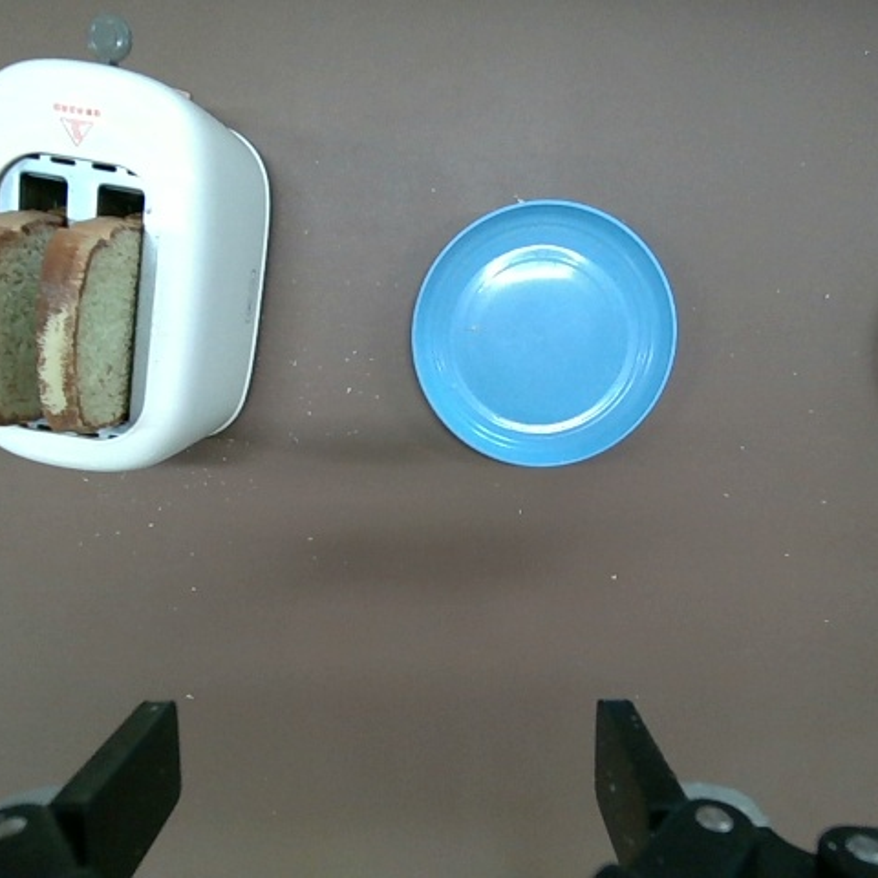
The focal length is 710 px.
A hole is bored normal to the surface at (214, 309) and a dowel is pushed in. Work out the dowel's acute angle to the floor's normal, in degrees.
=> 88
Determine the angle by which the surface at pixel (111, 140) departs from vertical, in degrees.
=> 85
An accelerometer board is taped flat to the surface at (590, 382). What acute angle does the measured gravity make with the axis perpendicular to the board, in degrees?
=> 4
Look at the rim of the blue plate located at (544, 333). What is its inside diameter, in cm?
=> 18.7
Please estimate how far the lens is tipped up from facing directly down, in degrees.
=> 12
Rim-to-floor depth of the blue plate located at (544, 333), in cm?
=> 1.9
